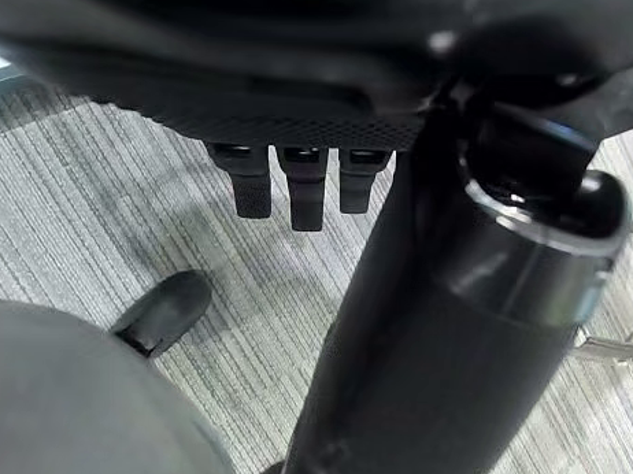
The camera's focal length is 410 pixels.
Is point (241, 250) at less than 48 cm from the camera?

nope

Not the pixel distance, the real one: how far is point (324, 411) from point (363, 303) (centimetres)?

2.9 cm

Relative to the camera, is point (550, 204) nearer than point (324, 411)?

yep

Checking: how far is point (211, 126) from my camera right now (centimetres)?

7.7 cm

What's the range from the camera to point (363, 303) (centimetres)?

7.6 cm

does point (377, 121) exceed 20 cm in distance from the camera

nope

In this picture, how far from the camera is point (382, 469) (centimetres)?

8.4 cm

